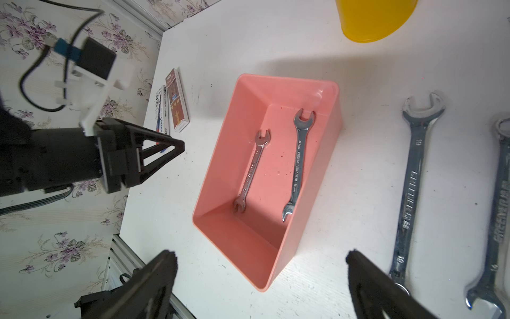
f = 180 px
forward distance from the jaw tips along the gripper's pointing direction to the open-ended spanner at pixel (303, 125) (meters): 0.217
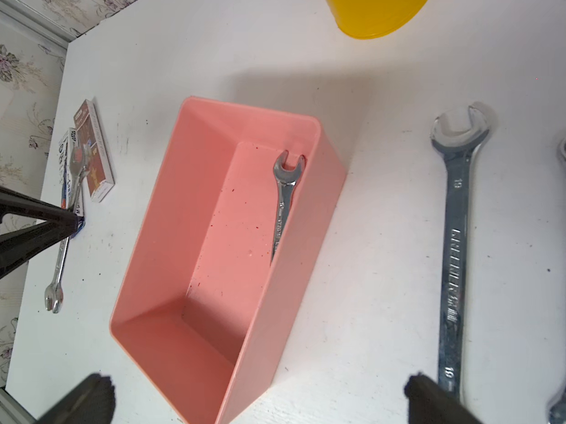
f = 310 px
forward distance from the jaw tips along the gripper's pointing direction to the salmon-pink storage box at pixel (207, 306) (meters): 0.204
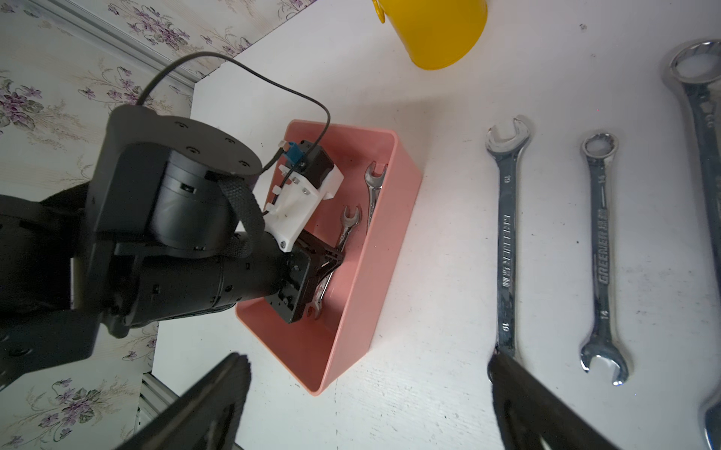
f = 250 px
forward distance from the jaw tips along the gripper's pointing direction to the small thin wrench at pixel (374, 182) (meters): 0.240
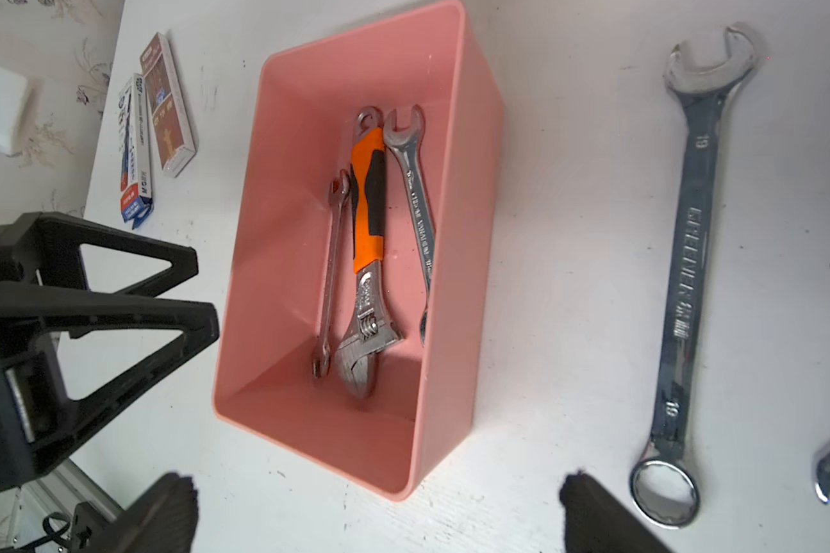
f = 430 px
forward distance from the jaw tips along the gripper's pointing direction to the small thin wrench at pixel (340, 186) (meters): 0.272
